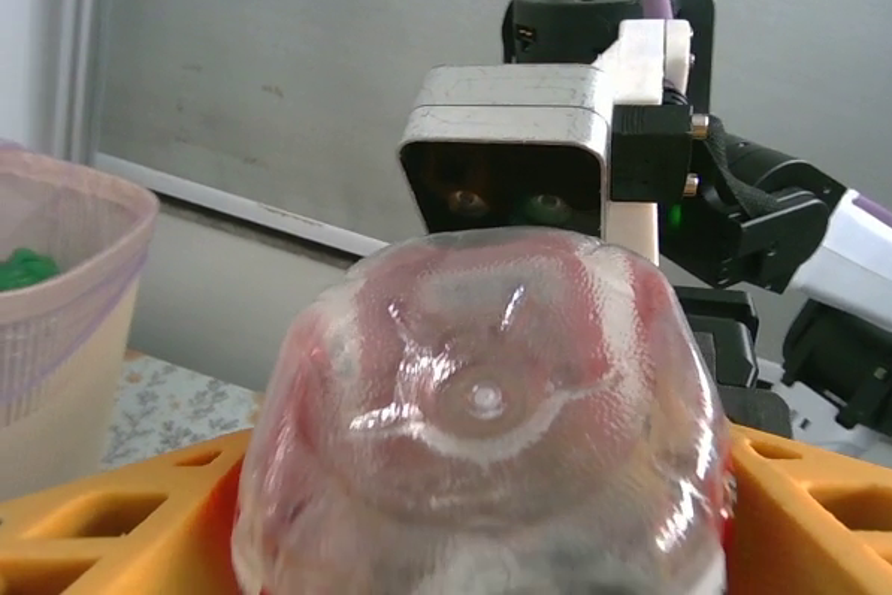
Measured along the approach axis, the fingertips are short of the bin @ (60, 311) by 23.3 centimetres.
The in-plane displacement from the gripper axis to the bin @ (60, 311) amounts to 25.9 centimetres left and 12.5 centimetres down.
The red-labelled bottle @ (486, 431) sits 3.1 centimetres from the gripper's fingertips.
